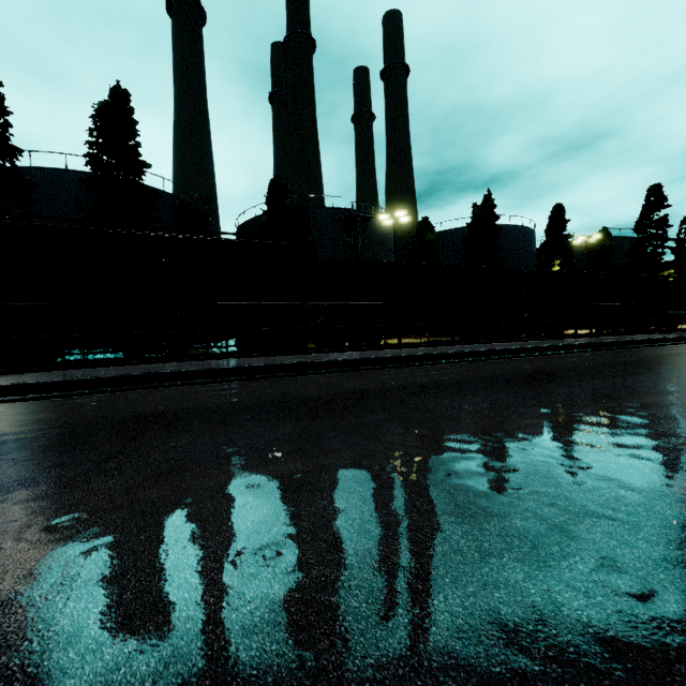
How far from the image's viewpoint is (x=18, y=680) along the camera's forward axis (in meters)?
0.79

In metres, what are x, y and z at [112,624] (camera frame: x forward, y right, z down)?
(0.93, -0.63, 0.77)

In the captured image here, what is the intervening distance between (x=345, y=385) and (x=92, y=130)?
2496 cm

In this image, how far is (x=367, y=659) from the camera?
2.61ft

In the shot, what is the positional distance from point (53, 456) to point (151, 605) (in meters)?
2.20

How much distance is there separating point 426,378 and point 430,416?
9.72 ft

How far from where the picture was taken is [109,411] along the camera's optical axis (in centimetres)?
432

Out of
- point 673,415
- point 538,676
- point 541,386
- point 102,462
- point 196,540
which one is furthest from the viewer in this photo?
point 541,386

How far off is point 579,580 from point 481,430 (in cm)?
168

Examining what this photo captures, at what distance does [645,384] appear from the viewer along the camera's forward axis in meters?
4.45

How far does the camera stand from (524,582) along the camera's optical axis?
102cm

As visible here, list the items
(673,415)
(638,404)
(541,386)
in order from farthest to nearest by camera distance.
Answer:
1. (541,386)
2. (638,404)
3. (673,415)

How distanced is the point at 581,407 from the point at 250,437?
3066mm

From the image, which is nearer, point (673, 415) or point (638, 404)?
point (673, 415)

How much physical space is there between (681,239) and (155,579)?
70.5 metres

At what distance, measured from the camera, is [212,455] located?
235cm

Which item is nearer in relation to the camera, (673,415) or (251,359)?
(673,415)

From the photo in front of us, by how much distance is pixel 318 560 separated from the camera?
1.17m

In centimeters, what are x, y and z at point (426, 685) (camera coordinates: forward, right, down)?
(73, 18, 73)

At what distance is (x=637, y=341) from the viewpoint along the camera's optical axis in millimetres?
13078

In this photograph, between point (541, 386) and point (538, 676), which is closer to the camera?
point (538, 676)

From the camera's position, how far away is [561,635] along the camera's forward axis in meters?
0.84

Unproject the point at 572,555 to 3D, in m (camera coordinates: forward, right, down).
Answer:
(1.13, 0.76, 0.70)
